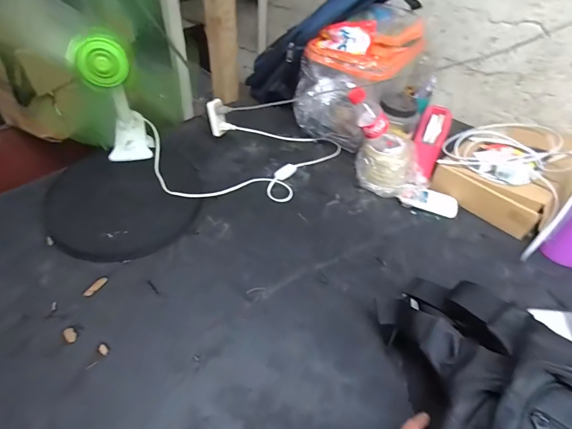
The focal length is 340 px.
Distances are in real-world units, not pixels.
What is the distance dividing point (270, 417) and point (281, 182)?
1.493ft

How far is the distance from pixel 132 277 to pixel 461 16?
3.436 feet

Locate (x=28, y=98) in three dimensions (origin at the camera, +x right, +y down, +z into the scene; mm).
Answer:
(-680, -306, 892)

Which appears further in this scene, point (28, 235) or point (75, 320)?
point (28, 235)

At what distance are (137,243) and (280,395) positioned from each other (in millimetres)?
345

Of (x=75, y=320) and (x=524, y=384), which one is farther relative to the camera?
(x=75, y=320)

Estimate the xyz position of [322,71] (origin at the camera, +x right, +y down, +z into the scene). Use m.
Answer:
(0.083, -0.323, 0.767)

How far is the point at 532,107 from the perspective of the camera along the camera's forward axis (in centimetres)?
91.1

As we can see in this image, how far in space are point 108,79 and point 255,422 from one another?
0.566 m

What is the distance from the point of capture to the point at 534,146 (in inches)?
29.77

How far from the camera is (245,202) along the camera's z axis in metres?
0.705

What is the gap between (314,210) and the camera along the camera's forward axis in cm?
70.0

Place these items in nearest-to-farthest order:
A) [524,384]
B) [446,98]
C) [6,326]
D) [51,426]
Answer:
[524,384] < [51,426] < [6,326] < [446,98]

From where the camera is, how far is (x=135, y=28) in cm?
107.5

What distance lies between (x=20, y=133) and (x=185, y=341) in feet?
3.564

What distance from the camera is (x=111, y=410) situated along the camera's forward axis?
430mm

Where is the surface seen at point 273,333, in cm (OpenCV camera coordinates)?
(-1.8, 17.9, 51.4)

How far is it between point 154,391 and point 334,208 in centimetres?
44.8

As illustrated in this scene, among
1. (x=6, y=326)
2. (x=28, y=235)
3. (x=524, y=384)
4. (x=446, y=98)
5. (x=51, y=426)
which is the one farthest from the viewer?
(x=446, y=98)

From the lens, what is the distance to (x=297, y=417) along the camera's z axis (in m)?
0.435

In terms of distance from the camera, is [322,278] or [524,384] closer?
[524,384]

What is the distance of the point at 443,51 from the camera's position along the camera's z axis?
968 mm

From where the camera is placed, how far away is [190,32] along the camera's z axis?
1.696m
